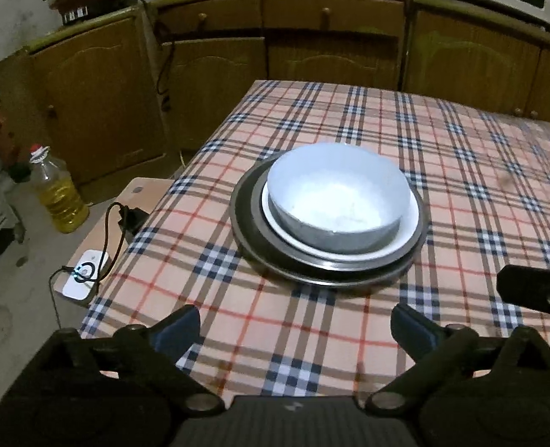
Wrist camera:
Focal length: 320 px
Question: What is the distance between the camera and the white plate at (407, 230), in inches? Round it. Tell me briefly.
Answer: Relative to the camera, the white plate at (407, 230) sits at a depth of 11 in.

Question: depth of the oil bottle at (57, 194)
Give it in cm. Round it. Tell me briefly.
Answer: The distance between the lens and the oil bottle at (57, 194) is 96 cm.

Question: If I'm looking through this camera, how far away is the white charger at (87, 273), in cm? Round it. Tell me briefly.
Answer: The camera sees the white charger at (87, 273) at a depth of 45 cm.

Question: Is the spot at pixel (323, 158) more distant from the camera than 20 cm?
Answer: Yes

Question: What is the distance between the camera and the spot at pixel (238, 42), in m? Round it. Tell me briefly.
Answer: From where the picture was taken, the spot at pixel (238, 42) is about 0.82 m away.

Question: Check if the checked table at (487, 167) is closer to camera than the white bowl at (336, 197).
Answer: No

